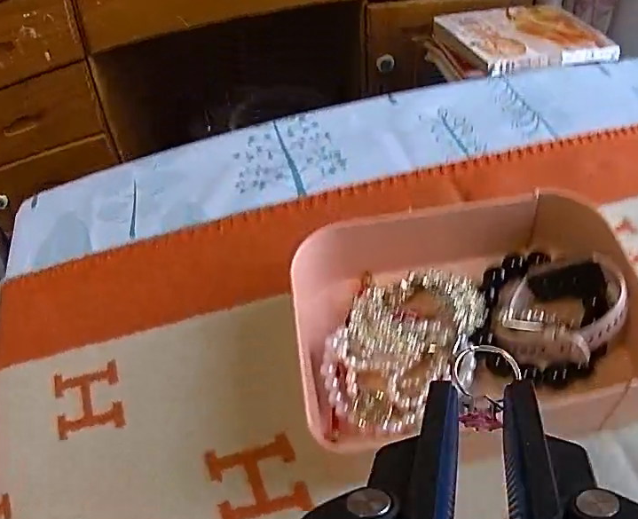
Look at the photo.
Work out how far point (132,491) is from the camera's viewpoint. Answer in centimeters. 25.7 centimeters
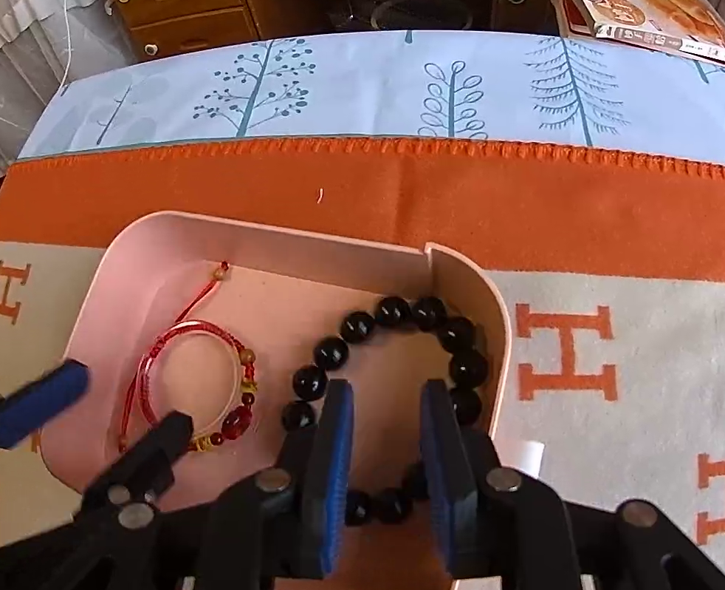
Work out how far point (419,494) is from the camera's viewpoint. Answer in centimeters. 16.4 centimeters
